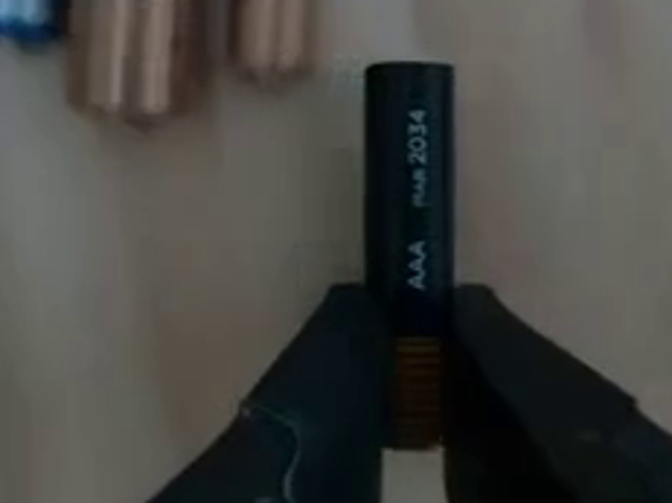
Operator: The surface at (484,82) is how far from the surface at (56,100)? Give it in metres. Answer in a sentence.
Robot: The straight-line distance between the surface at (56,100) and the surface at (484,82) is 0.051 m.
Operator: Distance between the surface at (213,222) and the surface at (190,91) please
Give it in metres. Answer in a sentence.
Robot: The surface at (190,91) lies at a distance from the surface at (213,222) of about 0.016 m.
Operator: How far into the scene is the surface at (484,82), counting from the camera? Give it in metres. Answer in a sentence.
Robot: Looking through the camera, the surface at (484,82) is about 0.115 m away.
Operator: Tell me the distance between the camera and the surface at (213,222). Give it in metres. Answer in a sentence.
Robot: Relative to the camera, the surface at (213,222) sits at a depth of 0.113 m.
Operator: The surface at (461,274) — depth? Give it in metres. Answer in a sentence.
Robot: The surface at (461,274) lies at roughly 0.117 m from the camera.
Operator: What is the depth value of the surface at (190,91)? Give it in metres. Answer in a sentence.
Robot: The surface at (190,91) appears at a camera distance of 0.110 m.
